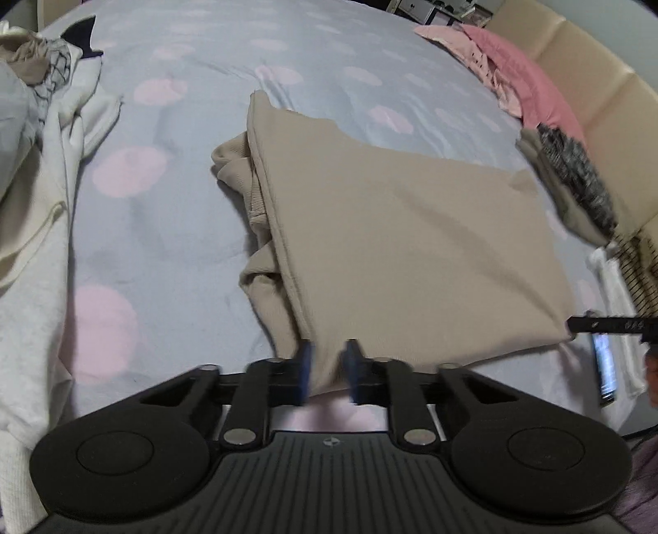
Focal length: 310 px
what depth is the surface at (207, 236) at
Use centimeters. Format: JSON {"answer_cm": 20.6}
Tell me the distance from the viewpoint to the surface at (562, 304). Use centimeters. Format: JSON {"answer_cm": 29.3}
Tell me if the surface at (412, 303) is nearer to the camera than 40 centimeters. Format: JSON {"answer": true}
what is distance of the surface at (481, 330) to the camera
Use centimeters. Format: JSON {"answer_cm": 21.6}
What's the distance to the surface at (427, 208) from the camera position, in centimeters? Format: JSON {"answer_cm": 26.0}
